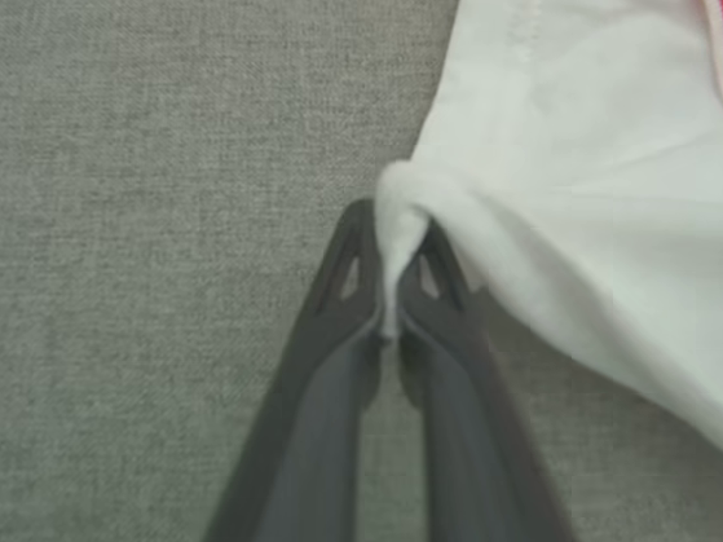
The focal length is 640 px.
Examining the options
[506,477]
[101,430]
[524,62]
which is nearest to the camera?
[506,477]

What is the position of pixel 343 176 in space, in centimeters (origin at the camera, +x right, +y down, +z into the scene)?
(-0.4, -2.0, 13.3)

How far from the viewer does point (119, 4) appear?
0.14 meters

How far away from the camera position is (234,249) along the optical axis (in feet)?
0.42

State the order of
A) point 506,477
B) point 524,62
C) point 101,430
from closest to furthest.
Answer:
point 506,477
point 101,430
point 524,62

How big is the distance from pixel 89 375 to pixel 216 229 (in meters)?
0.04

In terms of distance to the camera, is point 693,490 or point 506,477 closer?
point 506,477

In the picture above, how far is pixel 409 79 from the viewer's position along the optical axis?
0.14 metres

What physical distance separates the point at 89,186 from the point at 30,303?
2.6cm

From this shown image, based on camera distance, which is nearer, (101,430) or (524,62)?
(101,430)

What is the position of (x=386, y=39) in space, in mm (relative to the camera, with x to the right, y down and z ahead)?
(6, -55, 144)

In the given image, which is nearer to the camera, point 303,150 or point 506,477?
point 506,477

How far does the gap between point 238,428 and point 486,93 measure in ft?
0.28

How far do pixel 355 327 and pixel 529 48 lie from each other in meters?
0.09

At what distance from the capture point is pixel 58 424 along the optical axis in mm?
118

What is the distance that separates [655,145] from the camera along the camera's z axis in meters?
0.14

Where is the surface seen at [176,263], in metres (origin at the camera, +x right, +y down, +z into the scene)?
(-0.037, -0.002, 0.127)

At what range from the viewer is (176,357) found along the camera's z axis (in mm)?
122

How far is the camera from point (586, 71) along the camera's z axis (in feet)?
0.46

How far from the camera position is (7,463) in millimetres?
116

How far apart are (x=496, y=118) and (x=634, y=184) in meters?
0.03

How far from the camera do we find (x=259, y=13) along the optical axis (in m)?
0.14

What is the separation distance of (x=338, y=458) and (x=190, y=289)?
0.07 m
